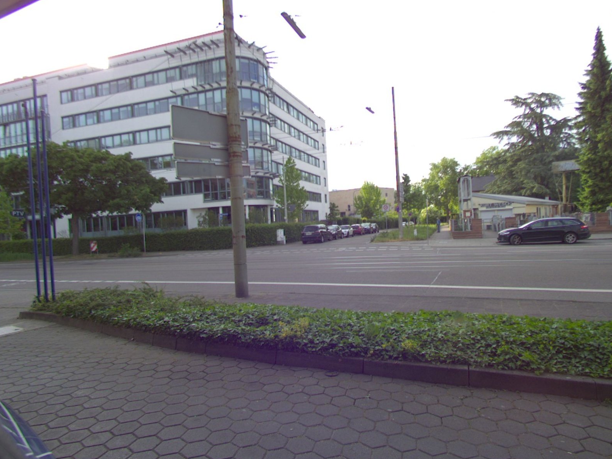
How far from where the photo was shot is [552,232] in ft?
71.8

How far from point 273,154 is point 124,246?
2529 centimetres

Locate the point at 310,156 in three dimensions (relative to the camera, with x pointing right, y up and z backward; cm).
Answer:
(77, 1224, -6616)

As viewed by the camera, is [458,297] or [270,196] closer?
[458,297]

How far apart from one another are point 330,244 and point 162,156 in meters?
23.2

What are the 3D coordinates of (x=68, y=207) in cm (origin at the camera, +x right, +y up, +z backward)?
(-2006, 179, -3332)

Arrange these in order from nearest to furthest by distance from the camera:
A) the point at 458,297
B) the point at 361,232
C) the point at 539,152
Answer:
the point at 458,297 → the point at 361,232 → the point at 539,152

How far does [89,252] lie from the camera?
37.6 meters

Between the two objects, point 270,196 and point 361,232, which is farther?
point 361,232

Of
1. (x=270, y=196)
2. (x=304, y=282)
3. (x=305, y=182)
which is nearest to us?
(x=304, y=282)

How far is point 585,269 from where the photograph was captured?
35.9 ft

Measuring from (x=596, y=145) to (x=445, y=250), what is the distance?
95.3 feet

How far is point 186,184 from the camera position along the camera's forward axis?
4320 cm

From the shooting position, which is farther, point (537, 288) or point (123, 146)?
point (123, 146)

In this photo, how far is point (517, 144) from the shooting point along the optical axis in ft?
235

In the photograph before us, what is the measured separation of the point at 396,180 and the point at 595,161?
23.2 metres

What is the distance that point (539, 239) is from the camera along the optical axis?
2228 centimetres

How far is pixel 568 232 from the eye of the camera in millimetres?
21779

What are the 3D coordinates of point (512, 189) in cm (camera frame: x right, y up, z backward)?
(3941, 737, -7242)

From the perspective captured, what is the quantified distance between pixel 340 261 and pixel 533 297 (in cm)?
1028

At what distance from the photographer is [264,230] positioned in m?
33.2

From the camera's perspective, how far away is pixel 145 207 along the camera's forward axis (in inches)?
1229

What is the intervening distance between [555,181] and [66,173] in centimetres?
7038
